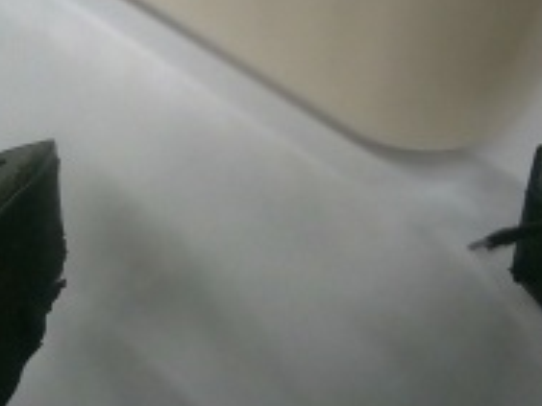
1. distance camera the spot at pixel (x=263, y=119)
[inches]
It's about 5.1 in away.
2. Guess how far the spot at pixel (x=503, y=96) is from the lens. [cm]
It's roughly 10.1 cm from the lens.
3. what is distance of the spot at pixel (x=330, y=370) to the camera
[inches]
Close to 4.2 in.
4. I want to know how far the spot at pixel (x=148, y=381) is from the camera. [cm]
Looks like 10.7 cm.
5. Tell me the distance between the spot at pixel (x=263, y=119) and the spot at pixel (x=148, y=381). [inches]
Just about 2.2 in.
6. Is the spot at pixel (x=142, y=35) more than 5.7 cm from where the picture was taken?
Yep
